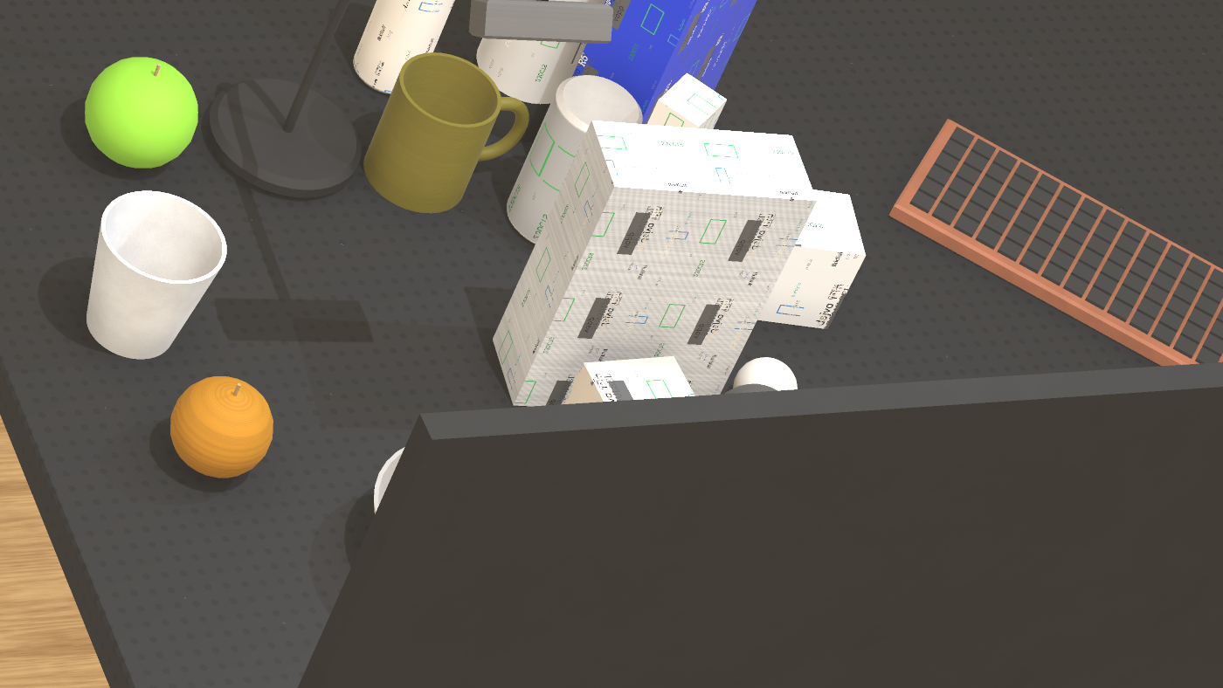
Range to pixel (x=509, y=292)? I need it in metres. 3.61 m.
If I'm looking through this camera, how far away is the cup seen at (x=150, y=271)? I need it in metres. 3.46 m.
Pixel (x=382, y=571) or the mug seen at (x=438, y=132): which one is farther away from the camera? The mug seen at (x=438, y=132).
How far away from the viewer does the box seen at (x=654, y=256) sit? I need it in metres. 3.44 m.
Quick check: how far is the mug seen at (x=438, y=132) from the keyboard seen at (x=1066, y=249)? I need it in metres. 0.54 m.
